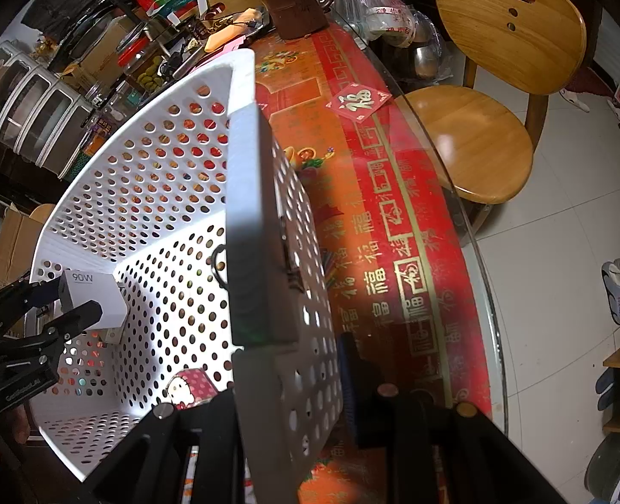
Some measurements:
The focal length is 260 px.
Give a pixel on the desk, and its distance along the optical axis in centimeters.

(384, 243), 18 centimeters

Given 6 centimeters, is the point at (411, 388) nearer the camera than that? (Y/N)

N

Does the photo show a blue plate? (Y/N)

N

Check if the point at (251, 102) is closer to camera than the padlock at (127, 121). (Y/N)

I don't see any padlock in this image.

